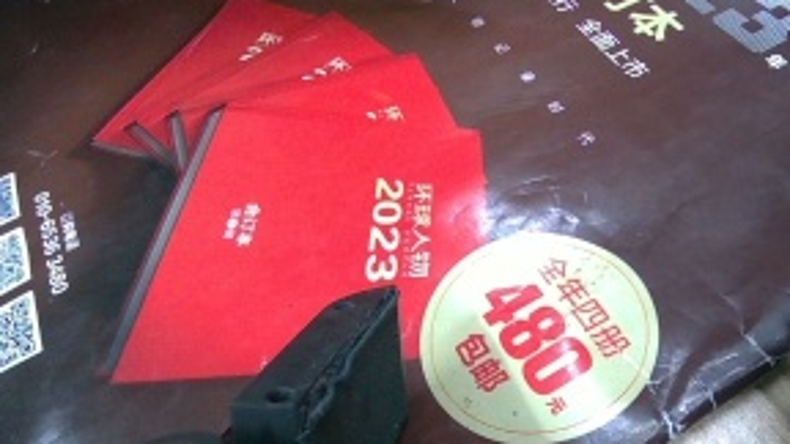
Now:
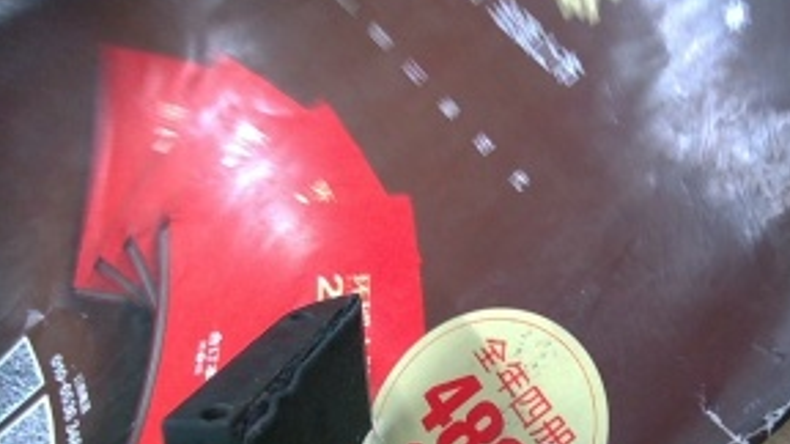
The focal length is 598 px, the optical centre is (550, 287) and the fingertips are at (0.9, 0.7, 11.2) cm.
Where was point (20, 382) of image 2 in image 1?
out of view
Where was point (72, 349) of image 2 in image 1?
[66, 190]
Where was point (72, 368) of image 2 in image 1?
[60, 206]
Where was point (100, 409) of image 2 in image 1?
[91, 249]
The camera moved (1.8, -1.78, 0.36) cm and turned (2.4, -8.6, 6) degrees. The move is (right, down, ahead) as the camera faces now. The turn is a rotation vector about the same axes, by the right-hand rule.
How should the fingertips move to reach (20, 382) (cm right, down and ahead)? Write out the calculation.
Match in image 1: out of view, so can't triangulate
Depth ≈ 12.2 cm
Right of the camera = (x - centre x) × depth / focal length = (20 - 550) × 12.2 / 598 = -10.8 cm
Down from the camera = (y - centre y) × depth / focal length = (382 - 287) × 12.2 / 598 = 1.9 cm
From the fingertips = (right, down, depth) - fingertips = (-10.8, 1.9, 12.2) - (0.9, 0.7, 11.2) = (-11.7, 1.2, 1.0) cm
Between the fingers? no
